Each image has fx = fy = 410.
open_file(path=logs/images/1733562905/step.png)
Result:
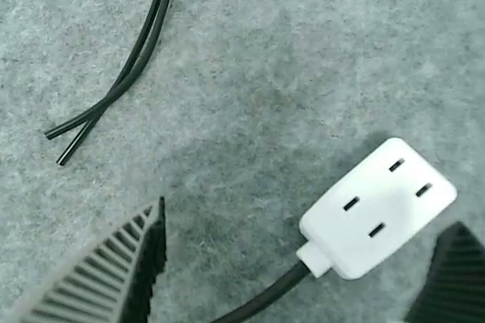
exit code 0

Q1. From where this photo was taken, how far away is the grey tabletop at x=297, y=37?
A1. about 19.7 cm

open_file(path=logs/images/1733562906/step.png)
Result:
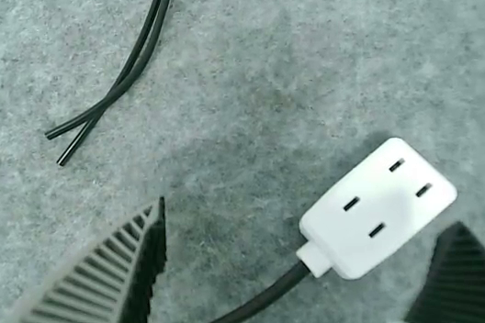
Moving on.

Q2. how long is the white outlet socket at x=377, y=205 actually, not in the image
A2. about 5.0 cm

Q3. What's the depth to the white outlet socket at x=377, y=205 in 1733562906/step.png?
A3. about 14.6 cm

